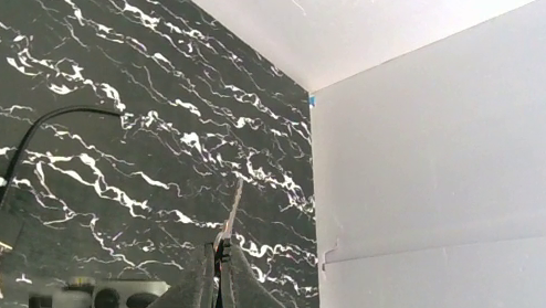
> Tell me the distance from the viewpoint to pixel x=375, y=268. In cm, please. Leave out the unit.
87.2
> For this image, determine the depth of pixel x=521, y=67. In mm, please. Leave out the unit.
851
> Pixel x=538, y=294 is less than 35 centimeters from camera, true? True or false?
false
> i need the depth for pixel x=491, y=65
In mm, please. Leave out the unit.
884
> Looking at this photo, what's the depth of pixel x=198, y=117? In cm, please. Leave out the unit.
74.1
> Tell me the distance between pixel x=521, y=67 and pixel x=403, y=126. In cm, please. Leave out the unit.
20.9
